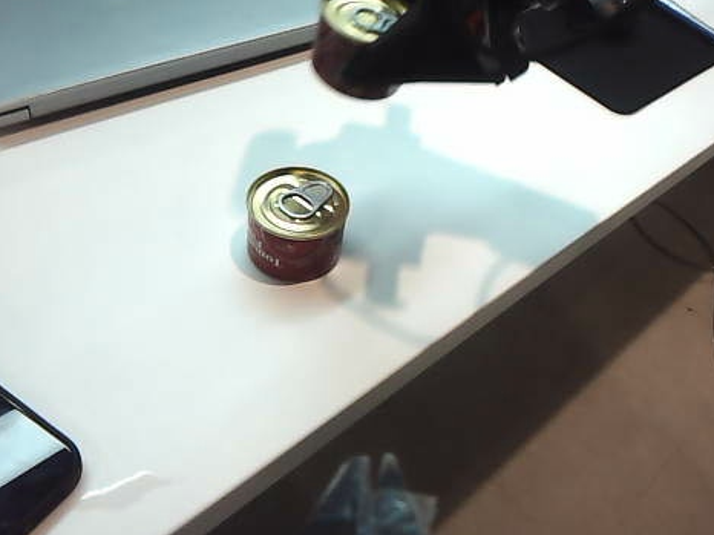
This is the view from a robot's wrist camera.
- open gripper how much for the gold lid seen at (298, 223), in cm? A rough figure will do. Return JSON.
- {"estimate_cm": 5}
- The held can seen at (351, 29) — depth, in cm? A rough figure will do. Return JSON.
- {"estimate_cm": 35}
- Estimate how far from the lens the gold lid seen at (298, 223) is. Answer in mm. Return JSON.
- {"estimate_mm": 361}
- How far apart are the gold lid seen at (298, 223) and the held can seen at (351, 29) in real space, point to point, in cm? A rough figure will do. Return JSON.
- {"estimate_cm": 10}
